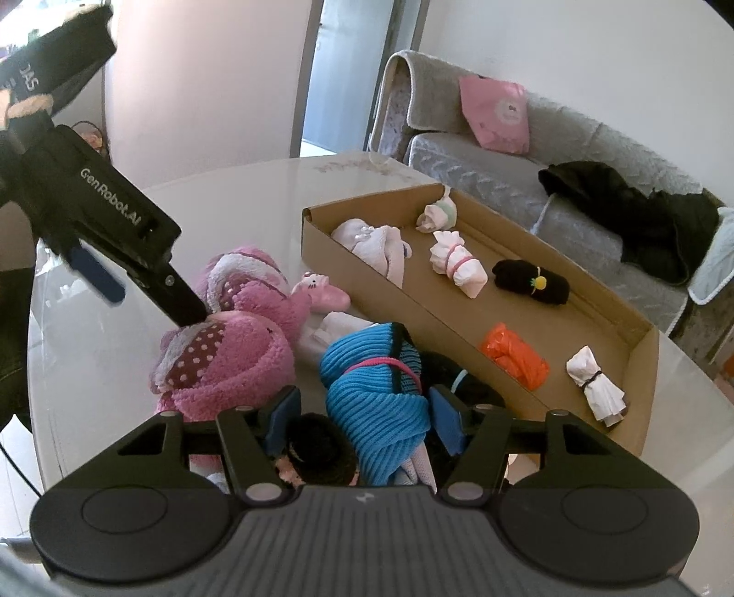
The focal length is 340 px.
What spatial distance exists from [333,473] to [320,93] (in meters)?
2.547

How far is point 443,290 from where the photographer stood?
311 millimetres

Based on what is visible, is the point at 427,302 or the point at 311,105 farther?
the point at 311,105

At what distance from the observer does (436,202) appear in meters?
0.414

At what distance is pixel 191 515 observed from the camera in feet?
0.147

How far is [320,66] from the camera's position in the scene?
6.372 feet

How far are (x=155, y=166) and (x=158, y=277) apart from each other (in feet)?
4.548

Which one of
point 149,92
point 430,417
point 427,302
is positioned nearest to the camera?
point 430,417

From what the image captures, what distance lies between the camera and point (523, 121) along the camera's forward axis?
4.155 feet

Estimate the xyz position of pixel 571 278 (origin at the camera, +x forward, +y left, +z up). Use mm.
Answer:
(339, -235, 39)

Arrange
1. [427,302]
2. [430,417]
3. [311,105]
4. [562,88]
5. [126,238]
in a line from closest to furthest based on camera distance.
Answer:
[126,238] < [430,417] < [427,302] < [562,88] < [311,105]

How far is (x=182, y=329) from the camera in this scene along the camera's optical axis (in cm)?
15.2

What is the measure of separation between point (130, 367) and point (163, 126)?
4.282ft

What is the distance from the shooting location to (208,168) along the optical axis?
1285 millimetres

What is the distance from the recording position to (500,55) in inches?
51.89

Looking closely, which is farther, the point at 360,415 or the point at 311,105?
the point at 311,105

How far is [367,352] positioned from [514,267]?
0.781ft

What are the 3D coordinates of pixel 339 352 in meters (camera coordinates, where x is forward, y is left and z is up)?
(0.154, 0.012, -0.017)

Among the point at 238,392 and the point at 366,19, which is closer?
the point at 238,392

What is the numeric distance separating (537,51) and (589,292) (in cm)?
166.8

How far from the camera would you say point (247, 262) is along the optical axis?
0.192m

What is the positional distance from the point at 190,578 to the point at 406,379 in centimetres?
11.6

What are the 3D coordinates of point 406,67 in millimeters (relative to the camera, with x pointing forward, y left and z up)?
(1092, -161, 970)
